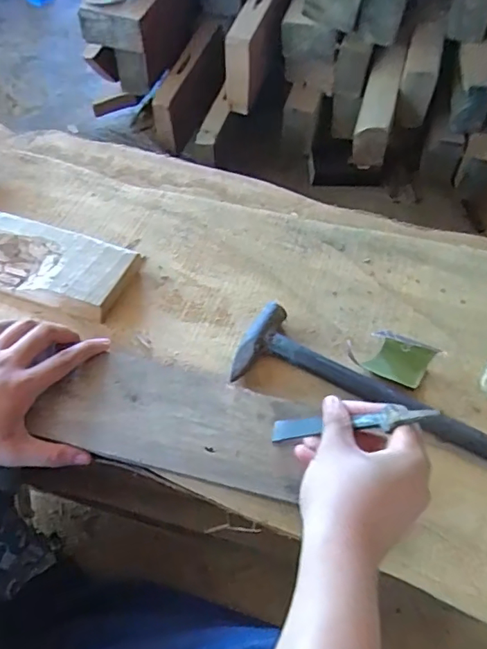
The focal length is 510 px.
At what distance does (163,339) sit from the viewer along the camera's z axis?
52.8cm

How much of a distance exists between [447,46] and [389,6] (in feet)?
0.57

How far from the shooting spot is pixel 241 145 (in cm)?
122.0

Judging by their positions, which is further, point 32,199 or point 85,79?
point 85,79

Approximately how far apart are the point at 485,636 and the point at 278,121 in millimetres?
1042

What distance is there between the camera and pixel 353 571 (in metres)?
0.28

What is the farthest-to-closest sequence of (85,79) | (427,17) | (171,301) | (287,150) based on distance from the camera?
(85,79), (287,150), (427,17), (171,301)

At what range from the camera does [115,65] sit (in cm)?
121.6

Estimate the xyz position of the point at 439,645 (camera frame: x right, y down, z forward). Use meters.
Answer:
(0.233, 0.382, 0.591)

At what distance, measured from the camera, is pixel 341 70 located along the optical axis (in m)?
1.06

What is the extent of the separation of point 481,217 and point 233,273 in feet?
2.46

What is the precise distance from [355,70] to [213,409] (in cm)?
89.3

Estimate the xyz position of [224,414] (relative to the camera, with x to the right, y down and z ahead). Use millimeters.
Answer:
(-18, 82, 457)

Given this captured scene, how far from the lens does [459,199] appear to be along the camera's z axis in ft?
3.65

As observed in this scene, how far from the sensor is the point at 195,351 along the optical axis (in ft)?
1.72

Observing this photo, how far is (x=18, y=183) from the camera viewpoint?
669 millimetres

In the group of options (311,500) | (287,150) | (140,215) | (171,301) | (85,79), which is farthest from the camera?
(85,79)

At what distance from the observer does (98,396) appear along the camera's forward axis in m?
0.46

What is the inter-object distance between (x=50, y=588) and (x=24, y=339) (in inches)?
11.53

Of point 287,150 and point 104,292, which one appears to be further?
point 287,150

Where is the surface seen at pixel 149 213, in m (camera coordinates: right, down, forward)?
(-0.117, -0.139, 0.640)

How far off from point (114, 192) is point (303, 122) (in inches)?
25.83

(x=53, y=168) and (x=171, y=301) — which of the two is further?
(x=53, y=168)
